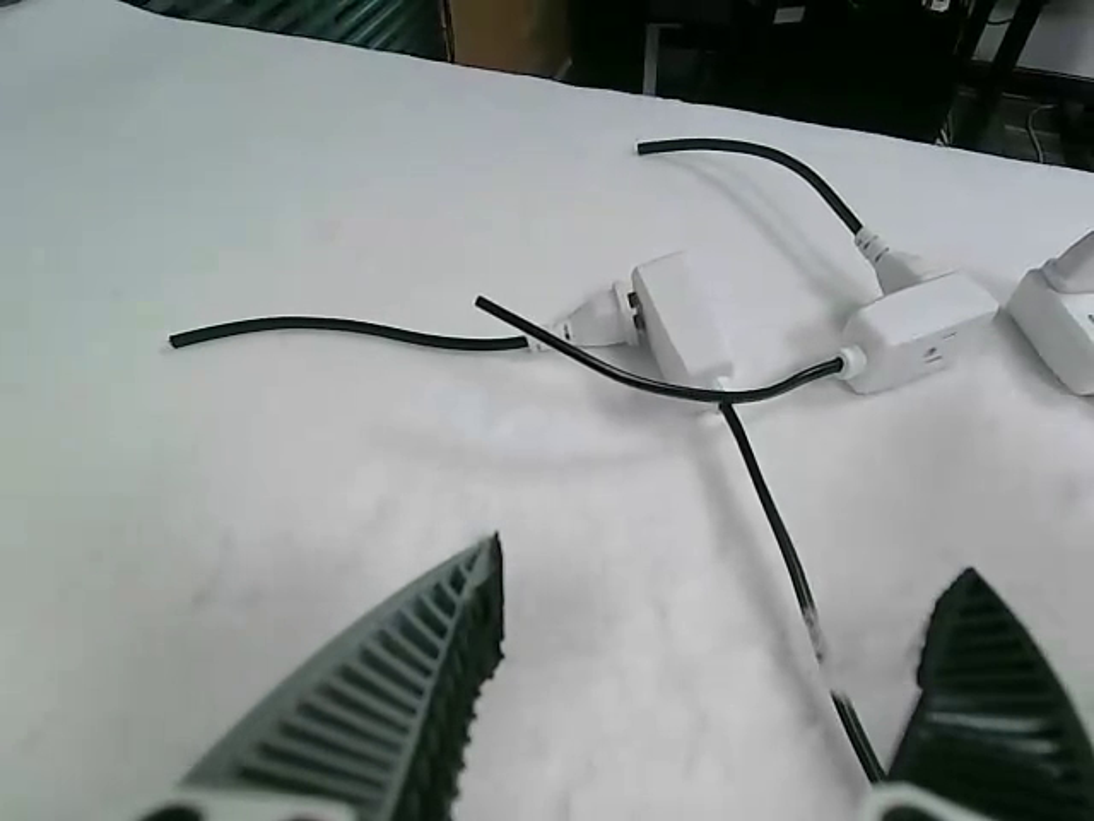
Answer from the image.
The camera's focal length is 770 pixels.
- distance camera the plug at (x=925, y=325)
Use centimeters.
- approximately 22.7 cm
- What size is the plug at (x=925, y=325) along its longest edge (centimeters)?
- approximately 4.8 cm
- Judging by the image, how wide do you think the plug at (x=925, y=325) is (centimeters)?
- approximately 2.8 cm
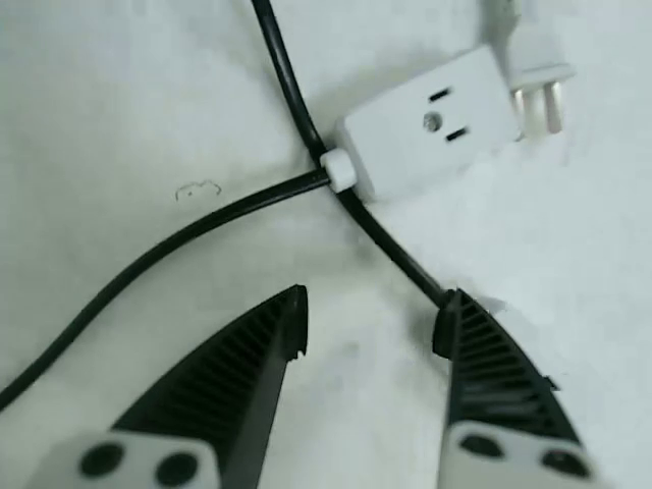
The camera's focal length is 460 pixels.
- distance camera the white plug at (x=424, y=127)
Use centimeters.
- approximately 13.4 cm
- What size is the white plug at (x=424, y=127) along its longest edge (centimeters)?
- approximately 5.7 cm
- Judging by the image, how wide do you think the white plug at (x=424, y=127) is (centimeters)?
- approximately 2.8 cm
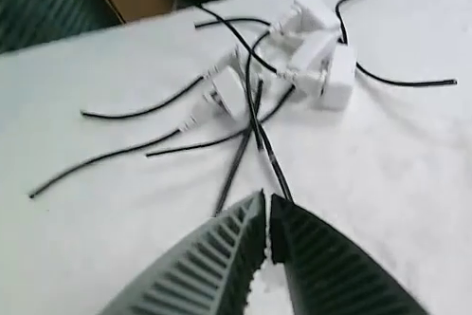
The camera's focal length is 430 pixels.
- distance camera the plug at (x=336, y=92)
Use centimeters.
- approximately 32.0 cm
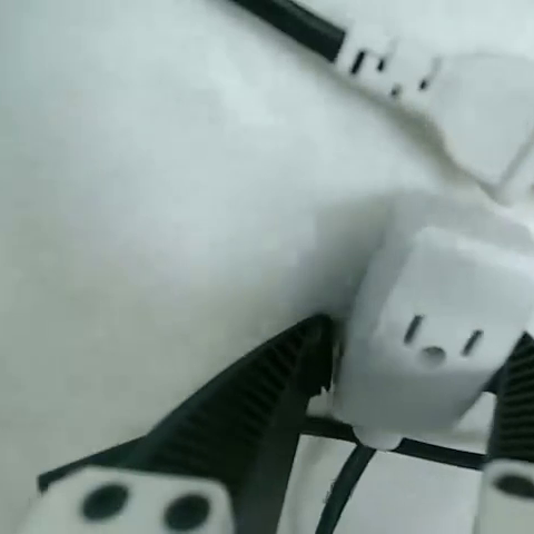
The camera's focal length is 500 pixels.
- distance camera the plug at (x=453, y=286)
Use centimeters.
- approximately 9.1 cm
